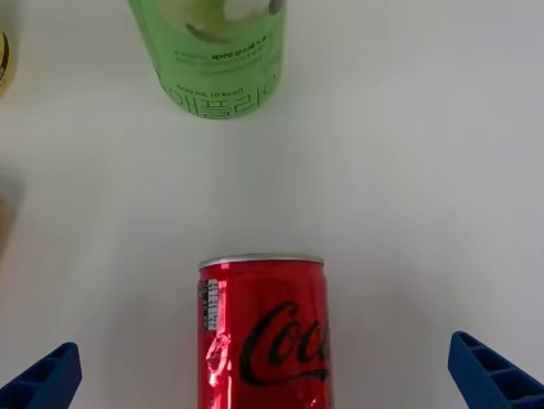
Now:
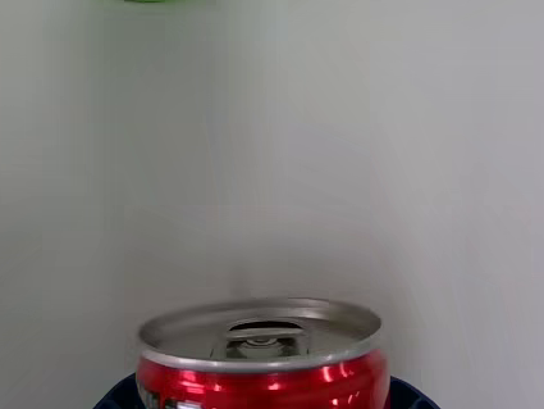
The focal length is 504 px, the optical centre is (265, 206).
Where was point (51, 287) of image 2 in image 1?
[169, 272]
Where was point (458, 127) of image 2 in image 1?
[414, 179]
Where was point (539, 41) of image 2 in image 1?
[468, 124]
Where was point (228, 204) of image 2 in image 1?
[268, 227]
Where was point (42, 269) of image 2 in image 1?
[164, 262]
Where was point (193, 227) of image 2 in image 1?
[248, 240]
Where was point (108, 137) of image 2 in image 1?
[201, 191]
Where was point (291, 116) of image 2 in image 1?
[305, 176]
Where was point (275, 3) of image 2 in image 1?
[295, 114]
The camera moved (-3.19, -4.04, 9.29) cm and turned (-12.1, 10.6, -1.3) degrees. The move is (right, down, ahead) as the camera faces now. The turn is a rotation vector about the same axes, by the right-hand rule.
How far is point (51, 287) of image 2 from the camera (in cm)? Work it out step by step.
In image 1: (169, 272)
Lens distortion: small
Without the rotation = (169, 272) rotated by (12.1, -10.6, 1.3) degrees = (68, 162)
Disparity in y = 162 − 287 = -125 px
Pixels from centre = 162 − 206 = -44 px
Depth = (focal length × move down − pixels from centre × move ahead) / disparity = (504 × (-4.04) − (-44) × 9.29) / (-125) = (-2036.16 − (-408.76)) / (-125) = -1627.4 / (-125) = 13.0 cm
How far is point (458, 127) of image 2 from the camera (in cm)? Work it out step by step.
In image 1: (414, 179)
Lens distortion: small
Without the rotation = (414, 179) rotated by (12.1, -10.6, 1.3) degrees = (321, 75)
Disparity in x = 321 − 458 = -137 px
Pixels from centre = 321 − 265 = 56 px
Depth = (focal length × move right − pixels from centre × move ahead) / disparity = (504 × (-3.19) − 56 × 9.29) / (-137) = (-1607.76 − 520.24) / (-137) = -2128 / (-137) = 15.5 cm
